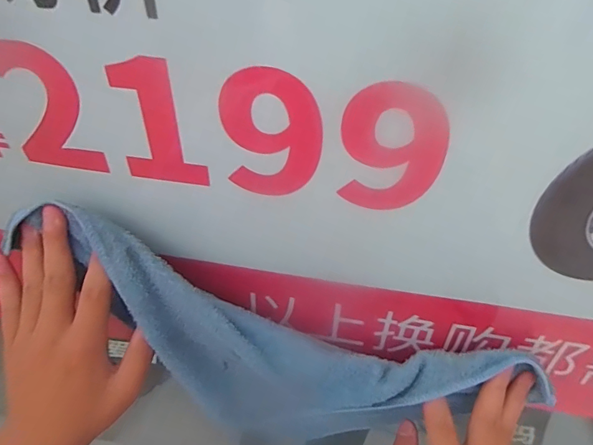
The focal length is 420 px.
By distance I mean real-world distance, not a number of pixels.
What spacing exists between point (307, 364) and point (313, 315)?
0.05 metres

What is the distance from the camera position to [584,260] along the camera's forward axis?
26.2cm

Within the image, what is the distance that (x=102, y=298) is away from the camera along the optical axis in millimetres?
290

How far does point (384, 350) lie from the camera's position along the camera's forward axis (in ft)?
1.18

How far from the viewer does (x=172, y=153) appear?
264 millimetres

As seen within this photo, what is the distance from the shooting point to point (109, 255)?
0.28 m

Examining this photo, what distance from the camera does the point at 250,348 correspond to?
30.3 centimetres

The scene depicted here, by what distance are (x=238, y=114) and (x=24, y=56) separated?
118 mm

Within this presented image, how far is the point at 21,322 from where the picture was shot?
0.30 metres

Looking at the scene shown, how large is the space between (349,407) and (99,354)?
0.622 feet

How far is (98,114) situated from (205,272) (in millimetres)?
214

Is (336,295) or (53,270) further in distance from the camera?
(336,295)

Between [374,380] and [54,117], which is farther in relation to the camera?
[374,380]

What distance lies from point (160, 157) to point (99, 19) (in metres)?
0.18

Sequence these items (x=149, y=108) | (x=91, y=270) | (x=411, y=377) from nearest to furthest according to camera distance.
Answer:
(x=149, y=108)
(x=91, y=270)
(x=411, y=377)

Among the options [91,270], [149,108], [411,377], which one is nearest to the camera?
[149,108]

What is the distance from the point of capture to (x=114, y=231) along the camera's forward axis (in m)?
0.28

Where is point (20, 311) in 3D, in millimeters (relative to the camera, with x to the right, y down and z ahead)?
(-194, 63, 300)

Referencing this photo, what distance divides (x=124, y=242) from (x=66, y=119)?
8.3 centimetres

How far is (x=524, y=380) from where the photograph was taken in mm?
312

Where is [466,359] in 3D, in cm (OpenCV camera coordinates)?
(12.7, 10.2, 30.8)

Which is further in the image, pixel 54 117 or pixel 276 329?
pixel 276 329

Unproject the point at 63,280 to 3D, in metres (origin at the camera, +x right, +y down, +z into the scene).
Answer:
(-0.161, 0.040, 0.295)
